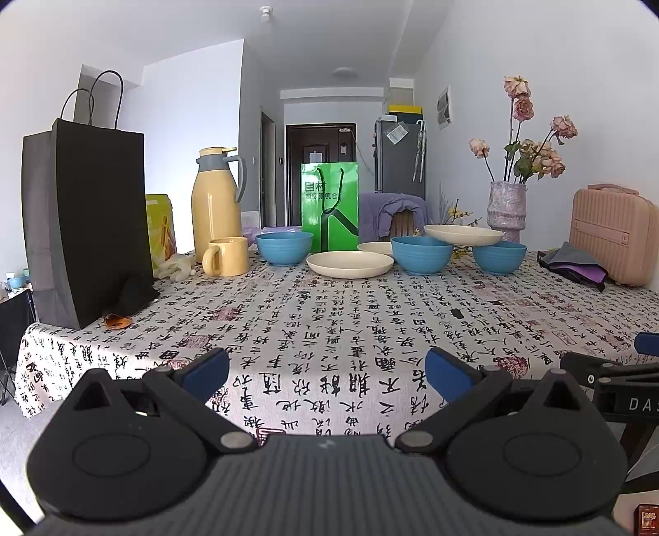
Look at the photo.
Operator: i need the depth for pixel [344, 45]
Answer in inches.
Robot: approx. 109.4 inches
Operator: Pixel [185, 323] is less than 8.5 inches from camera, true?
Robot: no
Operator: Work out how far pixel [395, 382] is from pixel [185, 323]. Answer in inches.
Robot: approx. 11.8 inches
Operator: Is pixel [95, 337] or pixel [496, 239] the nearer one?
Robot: pixel [95, 337]
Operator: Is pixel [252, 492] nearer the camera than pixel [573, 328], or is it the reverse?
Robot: pixel [252, 492]
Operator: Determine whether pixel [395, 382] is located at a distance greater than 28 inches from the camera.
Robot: no
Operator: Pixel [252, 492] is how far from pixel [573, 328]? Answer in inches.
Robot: approx. 19.4 inches
